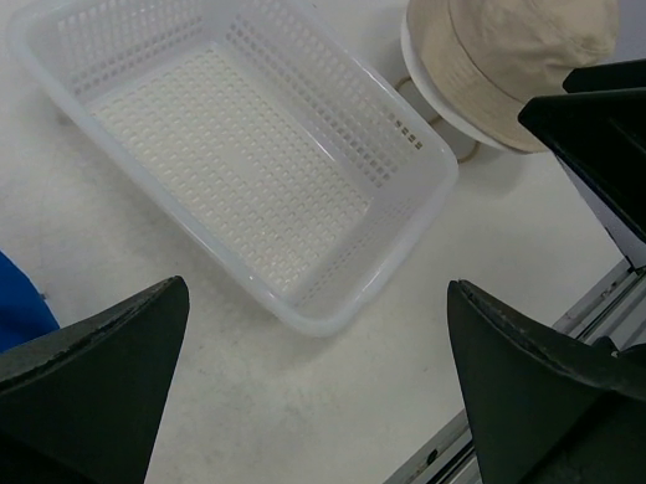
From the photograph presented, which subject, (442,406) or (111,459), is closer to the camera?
(111,459)

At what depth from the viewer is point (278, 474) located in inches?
16.42

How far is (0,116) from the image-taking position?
435 mm

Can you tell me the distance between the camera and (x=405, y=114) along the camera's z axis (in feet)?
1.63

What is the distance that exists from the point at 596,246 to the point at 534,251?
0.13 meters

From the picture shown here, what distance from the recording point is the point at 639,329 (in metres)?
0.68

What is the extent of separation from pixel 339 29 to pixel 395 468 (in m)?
0.54

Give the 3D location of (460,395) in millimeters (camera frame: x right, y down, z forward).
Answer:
(146, 162, 517)

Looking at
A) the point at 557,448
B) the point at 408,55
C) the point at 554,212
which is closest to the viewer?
the point at 557,448

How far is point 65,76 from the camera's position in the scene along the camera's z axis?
0.43 metres

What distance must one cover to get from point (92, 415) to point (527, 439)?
8.1cm

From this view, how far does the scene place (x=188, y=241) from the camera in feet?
1.52

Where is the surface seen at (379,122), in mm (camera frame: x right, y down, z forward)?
(60, -127, 514)

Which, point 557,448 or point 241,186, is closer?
point 557,448

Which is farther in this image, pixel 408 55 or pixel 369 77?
pixel 408 55

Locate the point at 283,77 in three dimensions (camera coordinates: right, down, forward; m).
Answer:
(-0.043, -0.184, 0.543)

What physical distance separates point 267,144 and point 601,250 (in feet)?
1.70

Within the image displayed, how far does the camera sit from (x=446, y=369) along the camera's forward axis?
0.52 metres

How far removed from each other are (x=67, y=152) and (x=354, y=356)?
1.089 ft

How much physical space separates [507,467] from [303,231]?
0.42 meters

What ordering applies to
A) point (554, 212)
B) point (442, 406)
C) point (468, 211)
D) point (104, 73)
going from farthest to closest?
point (554, 212) → point (468, 211) → point (442, 406) → point (104, 73)

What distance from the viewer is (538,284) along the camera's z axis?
62.7cm

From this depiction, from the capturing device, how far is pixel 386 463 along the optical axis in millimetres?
458
